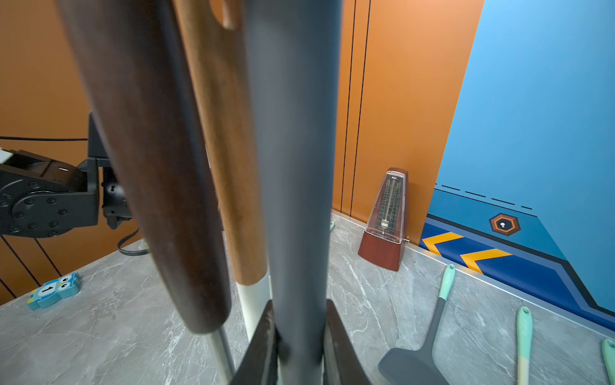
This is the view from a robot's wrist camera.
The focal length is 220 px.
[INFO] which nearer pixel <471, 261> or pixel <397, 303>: pixel <397, 303>
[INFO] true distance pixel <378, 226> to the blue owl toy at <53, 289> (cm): 68.0
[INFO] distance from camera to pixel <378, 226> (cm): 48.3
